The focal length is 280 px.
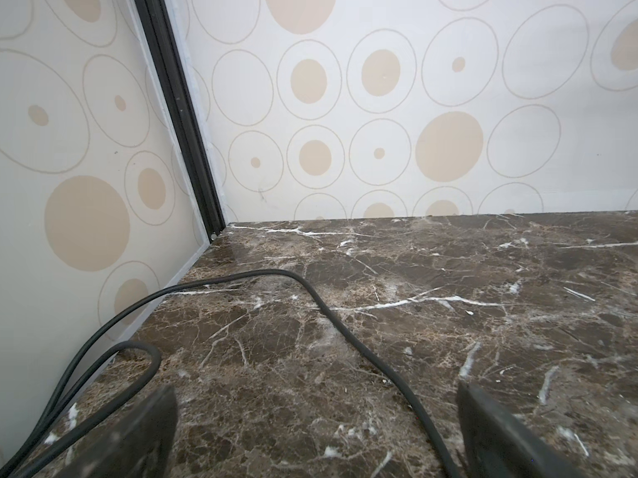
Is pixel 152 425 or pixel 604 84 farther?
pixel 604 84

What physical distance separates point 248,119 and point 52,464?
1.488 feet

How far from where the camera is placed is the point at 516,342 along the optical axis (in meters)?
0.252

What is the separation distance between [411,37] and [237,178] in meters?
0.355

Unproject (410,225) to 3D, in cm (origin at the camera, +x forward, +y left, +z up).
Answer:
(45.6, -14.9, 2.0)

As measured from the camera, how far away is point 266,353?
0.267 m

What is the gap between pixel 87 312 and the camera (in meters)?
0.318

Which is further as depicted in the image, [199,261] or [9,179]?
[199,261]

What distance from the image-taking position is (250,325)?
0.302 metres

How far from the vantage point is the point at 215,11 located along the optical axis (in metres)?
0.417

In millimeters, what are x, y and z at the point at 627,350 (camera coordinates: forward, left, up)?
(236, -259, -88)

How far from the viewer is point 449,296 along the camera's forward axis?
0.311m

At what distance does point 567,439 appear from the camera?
0.608 ft

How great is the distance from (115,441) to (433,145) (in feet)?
1.654

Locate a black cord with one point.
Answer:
(223, 280)

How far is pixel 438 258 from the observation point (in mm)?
374

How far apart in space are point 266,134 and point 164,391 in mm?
459
